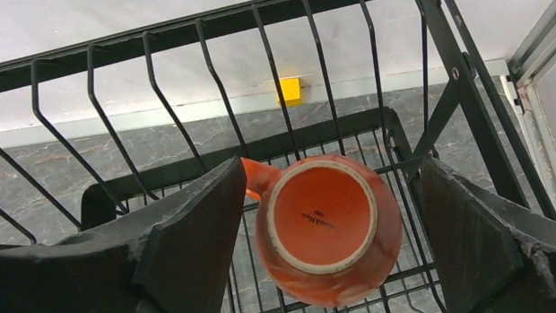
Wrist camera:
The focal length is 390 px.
Is the orange mug less than 0.9 inches wide from edge to edge?
No.
What depth direction, closer to the camera or farther from it, takes the small yellow block near (294, 94) to the orange mug?
Closer.
Toward the orange mug in the image: is the small yellow block near (294, 94) moved up or down?
Down.
